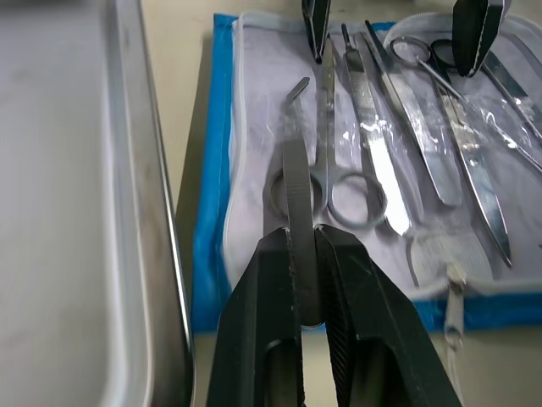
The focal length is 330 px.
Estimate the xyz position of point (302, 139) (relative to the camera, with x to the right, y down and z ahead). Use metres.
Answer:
(0.013, -0.027, 0.142)

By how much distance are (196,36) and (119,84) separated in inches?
2.18

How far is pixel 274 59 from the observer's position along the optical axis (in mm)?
175

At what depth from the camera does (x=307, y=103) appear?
15.5 cm

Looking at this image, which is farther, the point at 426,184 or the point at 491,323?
the point at 426,184

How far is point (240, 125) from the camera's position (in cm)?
15.1

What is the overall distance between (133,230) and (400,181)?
4.15 inches

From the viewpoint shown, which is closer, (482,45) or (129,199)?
(129,199)

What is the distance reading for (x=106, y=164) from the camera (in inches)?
5.43

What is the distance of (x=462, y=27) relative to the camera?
16.4cm

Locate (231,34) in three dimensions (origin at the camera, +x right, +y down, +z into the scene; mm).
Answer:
(-23, -93, 181)

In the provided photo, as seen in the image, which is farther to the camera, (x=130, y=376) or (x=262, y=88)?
(x=262, y=88)

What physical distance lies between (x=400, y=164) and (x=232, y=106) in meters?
0.08

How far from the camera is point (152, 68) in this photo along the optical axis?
17.3cm

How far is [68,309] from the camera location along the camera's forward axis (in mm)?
114

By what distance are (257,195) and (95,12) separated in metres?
0.16

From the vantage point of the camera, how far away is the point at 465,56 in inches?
6.42

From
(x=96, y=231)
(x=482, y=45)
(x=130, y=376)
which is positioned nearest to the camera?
(x=130, y=376)

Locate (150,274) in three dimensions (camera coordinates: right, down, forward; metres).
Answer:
(-0.042, 0.025, 0.114)

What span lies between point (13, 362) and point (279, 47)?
17.8 cm

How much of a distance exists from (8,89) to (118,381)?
16.2 centimetres

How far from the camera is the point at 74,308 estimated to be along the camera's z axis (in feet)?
0.38

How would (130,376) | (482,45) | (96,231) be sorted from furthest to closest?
(482,45) → (96,231) → (130,376)
